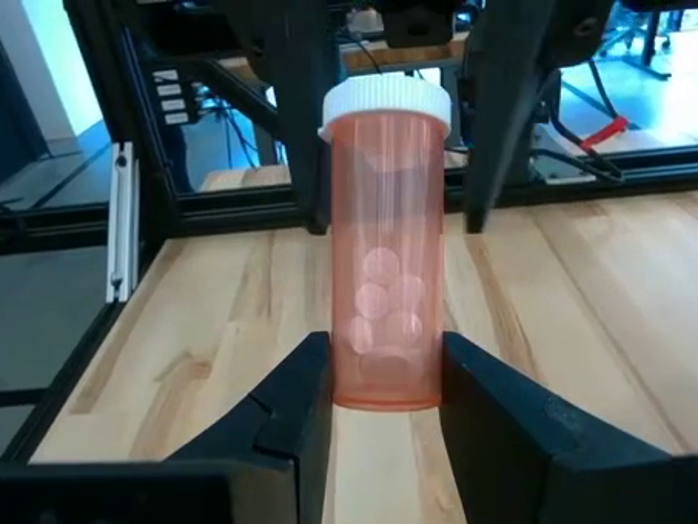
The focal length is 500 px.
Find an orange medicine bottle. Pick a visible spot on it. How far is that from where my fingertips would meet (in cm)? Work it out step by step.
Where the fingertips would meet: pixel (396, 358), depth ≈ 10.9 cm
Orange medicine bottle: pixel (384, 278), depth ≈ 9.2 cm
Ahead = object depth − fingertip depth = 9.2 − 10.9 = -1.7 cm
Right of the fingertips ≈ -0.4 cm
Down from the fingertips ≈ -1.8 cm
Total distance = √(ahead² + right² + down²) = √((-1.7)² + (-0.4)² + (-1.8)²) = 2.5 cm
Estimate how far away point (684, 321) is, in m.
0.337
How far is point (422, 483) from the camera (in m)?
0.258
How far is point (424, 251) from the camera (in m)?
0.093
